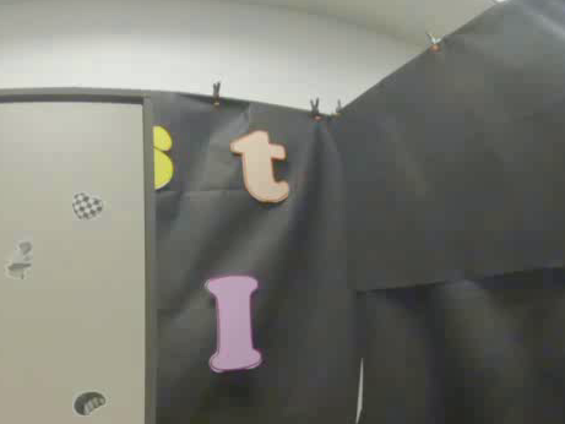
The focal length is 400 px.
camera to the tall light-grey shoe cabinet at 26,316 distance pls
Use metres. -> Approximately 0.430 metres
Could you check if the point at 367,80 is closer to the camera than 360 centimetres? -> Yes
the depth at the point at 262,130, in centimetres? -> Approximately 151.3 centimetres
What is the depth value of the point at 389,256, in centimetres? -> Approximately 107.0 centimetres
